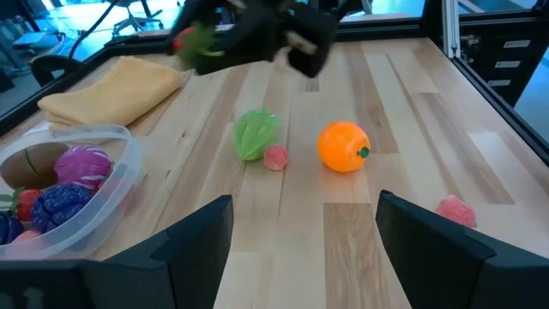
Scanning the gripper right-to-left across the camera view, does it line up with the orange toy fruit seen at [344, 142] before or after crossing where it is now?
Options: after | before
=> before
Turned upside down, would this picture show the orange toy fruit seen at [344, 142] on the gripper's right?
Options: no | yes
=> no
